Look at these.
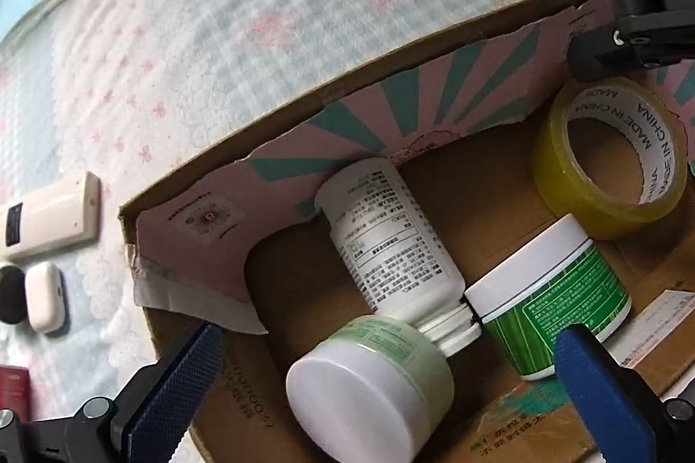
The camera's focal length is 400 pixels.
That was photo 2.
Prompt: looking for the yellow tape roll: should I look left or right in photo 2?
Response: right

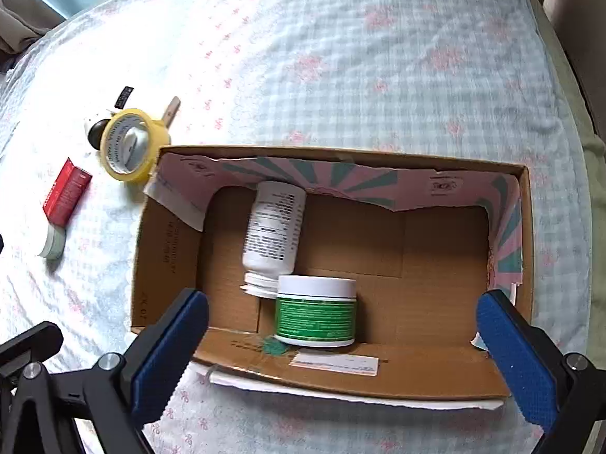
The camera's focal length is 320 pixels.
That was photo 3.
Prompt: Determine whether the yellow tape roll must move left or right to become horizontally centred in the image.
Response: right

